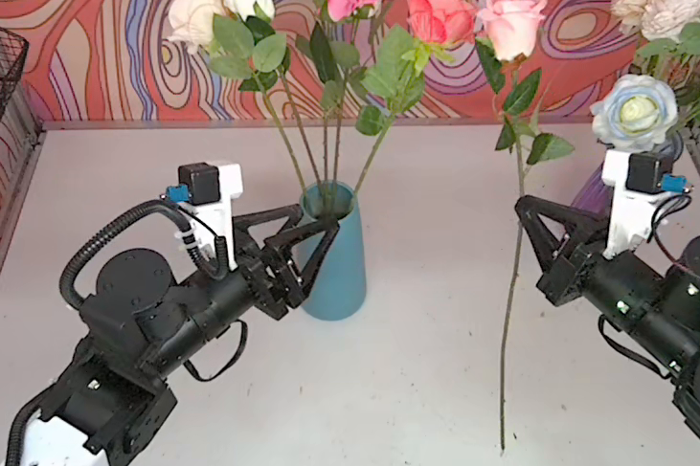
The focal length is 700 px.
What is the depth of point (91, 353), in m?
0.581
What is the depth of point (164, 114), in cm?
126.1
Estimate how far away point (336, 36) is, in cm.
76.8
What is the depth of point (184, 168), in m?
0.596
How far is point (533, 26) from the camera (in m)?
0.593
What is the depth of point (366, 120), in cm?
75.8
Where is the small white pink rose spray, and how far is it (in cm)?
(229, 22), 75.2 cm
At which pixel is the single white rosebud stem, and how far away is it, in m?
(255, 45), 0.761 m
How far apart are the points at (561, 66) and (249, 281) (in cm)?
79.8
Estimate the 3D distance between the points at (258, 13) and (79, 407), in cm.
42.6
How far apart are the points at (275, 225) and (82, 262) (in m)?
0.241
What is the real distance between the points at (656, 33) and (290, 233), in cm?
51.8
